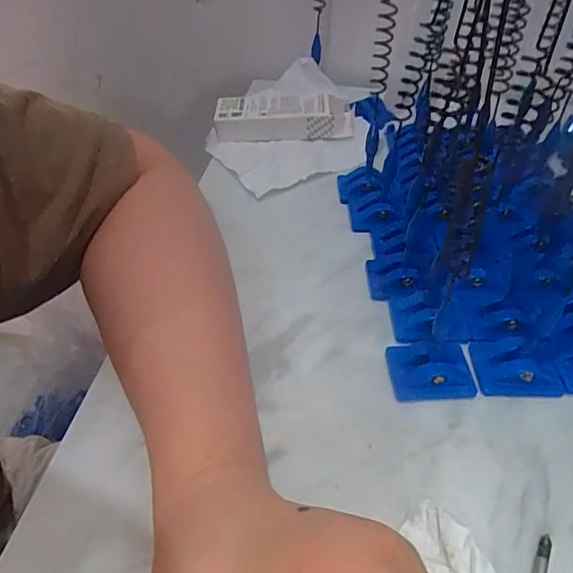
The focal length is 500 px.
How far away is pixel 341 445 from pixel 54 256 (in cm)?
18.5

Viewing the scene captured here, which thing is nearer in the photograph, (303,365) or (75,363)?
(303,365)

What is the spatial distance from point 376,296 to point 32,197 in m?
0.210

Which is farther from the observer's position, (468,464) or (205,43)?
(205,43)

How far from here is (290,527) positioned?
0.152m

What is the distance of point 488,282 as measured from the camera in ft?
1.045

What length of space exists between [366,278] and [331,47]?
40.8 cm

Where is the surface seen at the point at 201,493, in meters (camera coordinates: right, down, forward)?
(-0.031, 0.074, 0.179)

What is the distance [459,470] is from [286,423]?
0.088m

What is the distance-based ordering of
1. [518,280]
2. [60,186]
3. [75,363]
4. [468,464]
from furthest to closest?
[75,363], [518,280], [60,186], [468,464]

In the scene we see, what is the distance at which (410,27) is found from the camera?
370 millimetres

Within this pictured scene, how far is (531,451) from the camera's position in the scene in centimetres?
25.0

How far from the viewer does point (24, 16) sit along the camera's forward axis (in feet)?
2.009

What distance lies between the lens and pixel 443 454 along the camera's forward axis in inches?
9.83

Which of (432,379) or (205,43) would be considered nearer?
(432,379)

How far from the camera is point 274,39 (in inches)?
21.26

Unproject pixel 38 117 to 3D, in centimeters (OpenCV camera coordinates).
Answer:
(-13.1, -8.9, 26.3)

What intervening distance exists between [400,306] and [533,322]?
76 mm

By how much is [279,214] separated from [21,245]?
189 millimetres

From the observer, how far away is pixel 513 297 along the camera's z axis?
304 millimetres

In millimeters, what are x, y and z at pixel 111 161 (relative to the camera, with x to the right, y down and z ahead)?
(-101, -72, 288)

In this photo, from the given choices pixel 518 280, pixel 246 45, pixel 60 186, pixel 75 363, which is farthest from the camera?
pixel 75 363

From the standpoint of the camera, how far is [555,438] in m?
0.254
